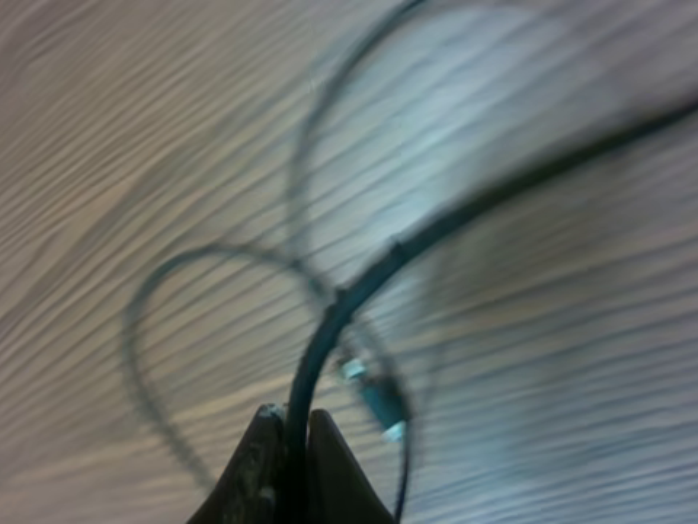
Q1. From the viewpoint of this shot, is the surface at (370, 187) under 9cm away?
A1. no

Q2. From the viewpoint of this shot, is the surface at (39, 185) under 46cm away?
A2. yes

Q3. From the viewpoint of this shot, is the surface at (64, 504) under 40cm away?
A3. yes

Q4. From the viewpoint of this shot, is the surface at (122, 198) under 50cm away?
A4. yes

